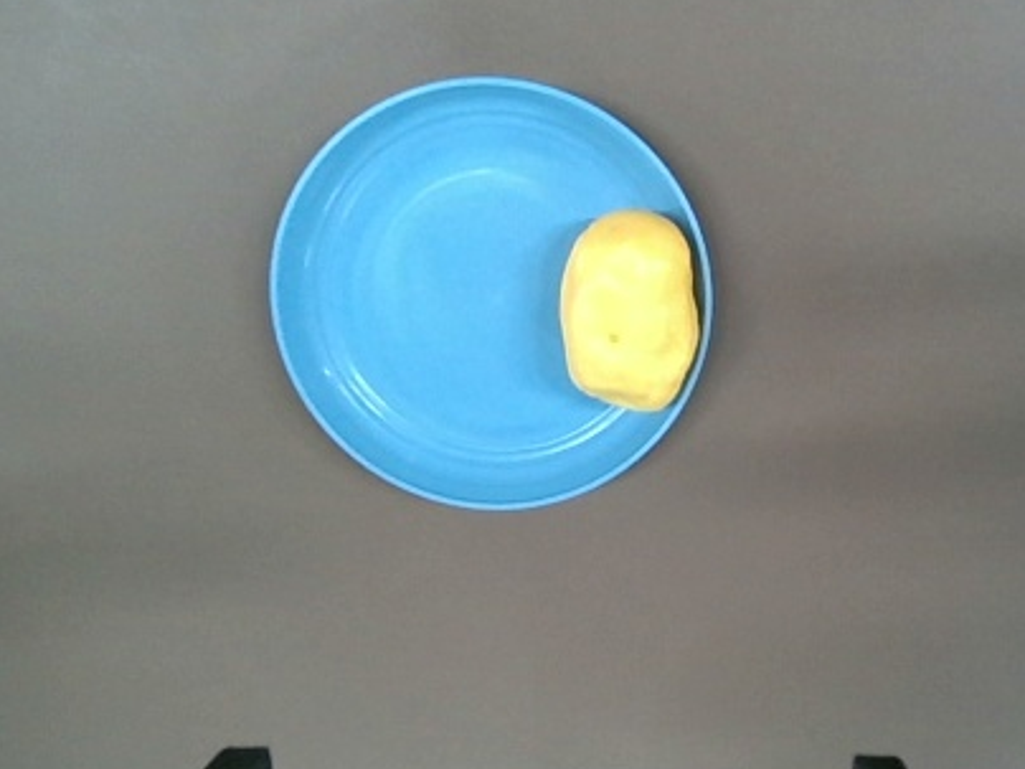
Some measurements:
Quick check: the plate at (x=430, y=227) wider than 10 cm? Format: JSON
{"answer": true}
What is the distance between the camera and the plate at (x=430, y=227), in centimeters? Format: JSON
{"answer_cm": 45.4}
